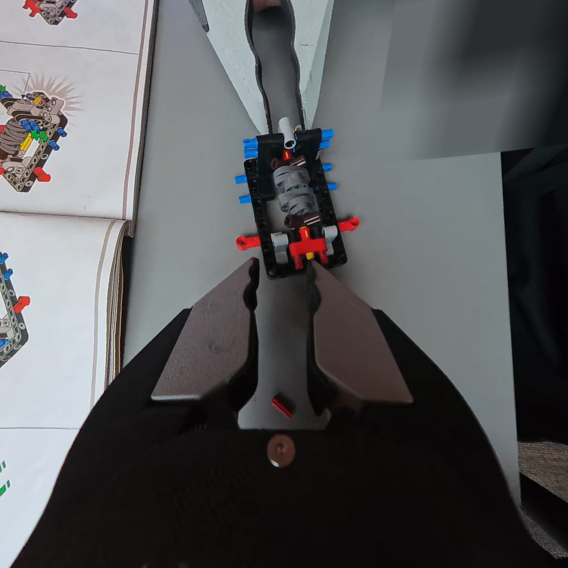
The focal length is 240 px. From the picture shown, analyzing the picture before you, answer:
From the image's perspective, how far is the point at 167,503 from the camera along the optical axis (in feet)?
0.140

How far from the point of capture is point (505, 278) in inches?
7.27

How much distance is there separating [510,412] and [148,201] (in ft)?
0.969

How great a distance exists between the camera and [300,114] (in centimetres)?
15.3

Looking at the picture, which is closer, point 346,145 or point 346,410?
point 346,410

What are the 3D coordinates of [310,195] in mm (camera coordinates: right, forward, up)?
(17, 151, 56)

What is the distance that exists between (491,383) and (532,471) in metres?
1.222

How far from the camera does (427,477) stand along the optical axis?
1.81 inches

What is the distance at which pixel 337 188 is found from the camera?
0.599 ft

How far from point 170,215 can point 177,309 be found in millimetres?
66

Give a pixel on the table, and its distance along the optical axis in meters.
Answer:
(190, 184), 0.171 meters

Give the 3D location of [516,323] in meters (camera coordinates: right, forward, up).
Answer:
(0.187, 0.192, -0.032)

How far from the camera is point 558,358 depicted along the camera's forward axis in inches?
6.89

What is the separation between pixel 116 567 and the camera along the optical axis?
37 millimetres

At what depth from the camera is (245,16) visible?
128mm

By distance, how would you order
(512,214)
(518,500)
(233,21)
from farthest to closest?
(512,214) → (518,500) → (233,21)

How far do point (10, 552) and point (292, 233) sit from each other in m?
0.231

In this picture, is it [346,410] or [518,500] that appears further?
[518,500]
